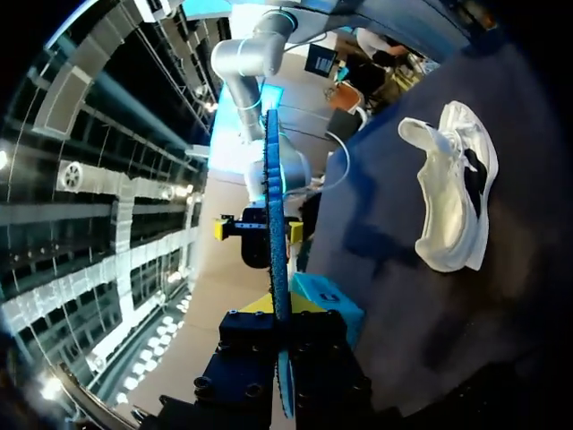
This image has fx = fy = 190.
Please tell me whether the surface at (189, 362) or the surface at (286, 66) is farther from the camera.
the surface at (286, 66)
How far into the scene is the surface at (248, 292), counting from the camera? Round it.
2.7 m
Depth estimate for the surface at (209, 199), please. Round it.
2.4 m
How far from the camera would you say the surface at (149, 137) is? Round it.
4.1 m
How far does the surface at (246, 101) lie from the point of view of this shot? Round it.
0.4 m
